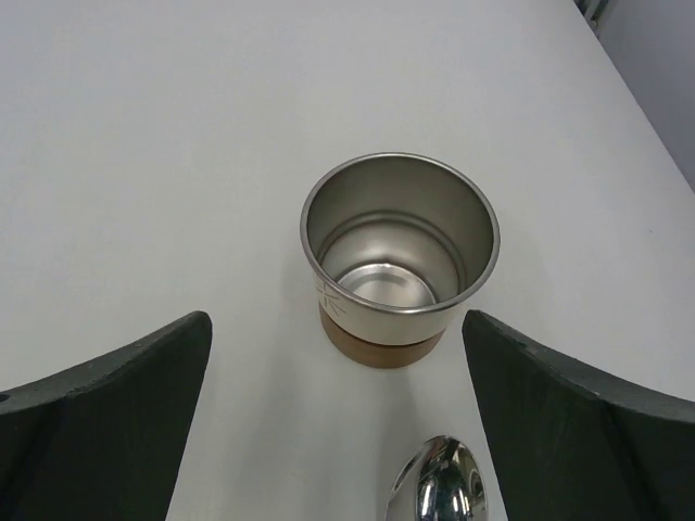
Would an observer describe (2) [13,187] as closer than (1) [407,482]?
No

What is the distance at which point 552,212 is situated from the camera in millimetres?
279

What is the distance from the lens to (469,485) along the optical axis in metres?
0.17

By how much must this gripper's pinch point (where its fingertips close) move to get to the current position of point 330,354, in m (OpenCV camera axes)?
(-0.005, 0.027, 0.074)

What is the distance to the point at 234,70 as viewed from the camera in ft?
1.16

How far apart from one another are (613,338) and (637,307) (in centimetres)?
2.8

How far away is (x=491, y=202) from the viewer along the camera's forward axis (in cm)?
28.2

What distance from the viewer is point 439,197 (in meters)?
0.21

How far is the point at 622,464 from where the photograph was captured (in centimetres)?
6.7

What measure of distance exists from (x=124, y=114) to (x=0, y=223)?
0.376ft

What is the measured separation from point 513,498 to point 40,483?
0.342 feet

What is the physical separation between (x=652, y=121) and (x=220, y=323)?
1.307 ft

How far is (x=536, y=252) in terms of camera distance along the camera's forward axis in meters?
0.26

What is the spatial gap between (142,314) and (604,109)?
1.217ft

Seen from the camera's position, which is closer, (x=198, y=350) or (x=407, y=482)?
(x=198, y=350)

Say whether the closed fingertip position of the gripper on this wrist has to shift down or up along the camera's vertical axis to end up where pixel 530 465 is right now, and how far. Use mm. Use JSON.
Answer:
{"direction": "down", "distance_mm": 27}

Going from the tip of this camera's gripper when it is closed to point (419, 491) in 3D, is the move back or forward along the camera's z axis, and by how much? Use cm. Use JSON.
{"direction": "forward", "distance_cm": 2.2}

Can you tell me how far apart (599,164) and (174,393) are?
317mm

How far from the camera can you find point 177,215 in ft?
0.88

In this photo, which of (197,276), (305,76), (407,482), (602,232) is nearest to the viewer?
(407,482)

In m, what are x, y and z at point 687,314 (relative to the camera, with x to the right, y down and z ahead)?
(0.195, 0.029, 0.241)

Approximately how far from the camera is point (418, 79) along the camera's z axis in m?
0.35

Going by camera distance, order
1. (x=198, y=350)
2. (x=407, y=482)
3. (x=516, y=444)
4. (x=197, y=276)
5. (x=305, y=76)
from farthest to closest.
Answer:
1. (x=305, y=76)
2. (x=197, y=276)
3. (x=407, y=482)
4. (x=198, y=350)
5. (x=516, y=444)

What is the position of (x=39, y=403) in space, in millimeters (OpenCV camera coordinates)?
(-53, 24, 73)

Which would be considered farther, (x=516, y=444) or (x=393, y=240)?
(x=393, y=240)

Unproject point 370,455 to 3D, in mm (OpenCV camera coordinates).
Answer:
(11, 89, 197)

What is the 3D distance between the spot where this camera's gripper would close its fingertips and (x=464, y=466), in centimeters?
8.3
